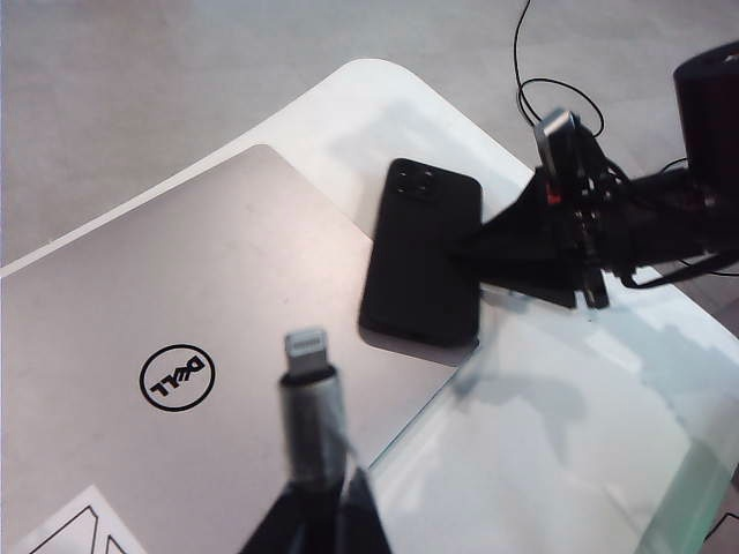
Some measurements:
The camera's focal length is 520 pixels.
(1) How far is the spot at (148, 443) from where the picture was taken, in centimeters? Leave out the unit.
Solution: 27.9
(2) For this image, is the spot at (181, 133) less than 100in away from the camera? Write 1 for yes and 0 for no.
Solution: 1
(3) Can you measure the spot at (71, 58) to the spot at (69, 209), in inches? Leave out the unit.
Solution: 18.6
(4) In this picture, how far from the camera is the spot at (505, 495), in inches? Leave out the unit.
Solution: 13.0
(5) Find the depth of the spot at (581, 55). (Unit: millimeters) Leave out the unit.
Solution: 1846
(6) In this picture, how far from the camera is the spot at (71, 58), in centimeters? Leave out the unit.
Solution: 131.1
